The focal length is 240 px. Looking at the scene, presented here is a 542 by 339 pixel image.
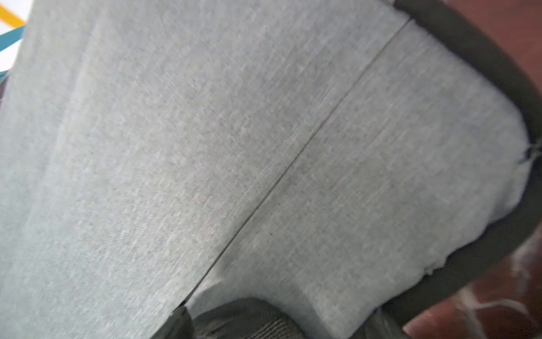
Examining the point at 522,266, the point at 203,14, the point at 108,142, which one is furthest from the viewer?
the point at 108,142

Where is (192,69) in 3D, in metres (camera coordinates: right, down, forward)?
(-0.039, -0.046, 0.124)

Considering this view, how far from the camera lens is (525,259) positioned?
90mm

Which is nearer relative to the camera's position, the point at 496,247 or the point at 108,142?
the point at 496,247

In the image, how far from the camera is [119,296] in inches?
5.39

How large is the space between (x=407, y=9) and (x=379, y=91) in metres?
0.032

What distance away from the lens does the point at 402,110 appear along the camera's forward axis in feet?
0.315

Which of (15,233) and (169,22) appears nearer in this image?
(169,22)

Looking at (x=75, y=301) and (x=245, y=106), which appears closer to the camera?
(x=245, y=106)

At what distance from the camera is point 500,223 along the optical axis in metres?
0.092

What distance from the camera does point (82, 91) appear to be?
15.4 centimetres

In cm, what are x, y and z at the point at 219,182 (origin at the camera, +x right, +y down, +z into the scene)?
(-2.5, 0.6, 11.9)

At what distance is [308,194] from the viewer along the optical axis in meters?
0.108

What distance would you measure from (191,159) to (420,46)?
0.368ft

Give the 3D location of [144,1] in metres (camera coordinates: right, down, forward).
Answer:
(-0.067, -0.083, 0.135)

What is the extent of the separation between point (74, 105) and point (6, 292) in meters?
0.158

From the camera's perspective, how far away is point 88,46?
0.501ft

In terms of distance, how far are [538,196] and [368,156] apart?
0.211 ft

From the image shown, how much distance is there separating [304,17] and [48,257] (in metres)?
0.214

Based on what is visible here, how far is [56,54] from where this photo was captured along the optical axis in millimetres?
167

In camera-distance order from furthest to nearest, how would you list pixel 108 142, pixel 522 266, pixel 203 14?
pixel 108 142 > pixel 203 14 > pixel 522 266

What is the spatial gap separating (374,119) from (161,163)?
0.348ft

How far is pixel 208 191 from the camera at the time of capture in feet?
0.396
